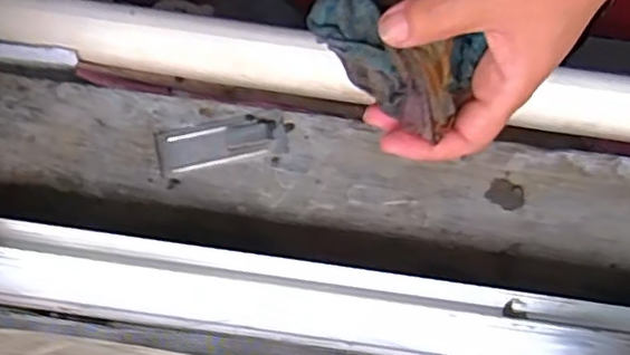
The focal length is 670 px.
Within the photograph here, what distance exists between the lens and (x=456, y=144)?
32.3 cm

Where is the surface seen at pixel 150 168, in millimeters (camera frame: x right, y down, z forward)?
(-102, -6, 418)

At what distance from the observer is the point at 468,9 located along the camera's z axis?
0.931 feet

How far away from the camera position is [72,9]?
1.458 ft

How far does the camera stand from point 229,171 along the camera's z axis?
42.0 cm

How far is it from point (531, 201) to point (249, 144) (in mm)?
179

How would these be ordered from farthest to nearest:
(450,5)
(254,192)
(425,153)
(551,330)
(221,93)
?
(221,93) → (254,192) → (551,330) → (425,153) → (450,5)

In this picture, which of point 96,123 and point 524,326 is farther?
point 96,123

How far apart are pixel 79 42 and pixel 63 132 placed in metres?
0.069

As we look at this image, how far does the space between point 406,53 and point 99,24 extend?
0.236 metres

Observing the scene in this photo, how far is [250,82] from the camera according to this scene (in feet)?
1.541

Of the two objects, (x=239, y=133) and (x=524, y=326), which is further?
(x=239, y=133)

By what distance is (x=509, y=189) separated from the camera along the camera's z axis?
0.423 m

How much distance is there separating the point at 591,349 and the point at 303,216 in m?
0.182

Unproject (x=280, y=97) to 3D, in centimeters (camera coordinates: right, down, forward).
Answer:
(-2.4, -5.7, 48.2)

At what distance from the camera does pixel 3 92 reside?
1.417 ft

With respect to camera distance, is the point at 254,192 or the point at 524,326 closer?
the point at 524,326

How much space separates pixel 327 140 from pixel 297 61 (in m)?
0.059

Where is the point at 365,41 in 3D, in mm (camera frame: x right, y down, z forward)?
(24, -63, 312)

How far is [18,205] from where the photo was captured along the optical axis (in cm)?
40.6

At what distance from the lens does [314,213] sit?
1.360 ft

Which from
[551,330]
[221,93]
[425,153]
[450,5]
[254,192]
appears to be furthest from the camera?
[221,93]

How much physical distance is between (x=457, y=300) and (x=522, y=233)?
0.068 metres
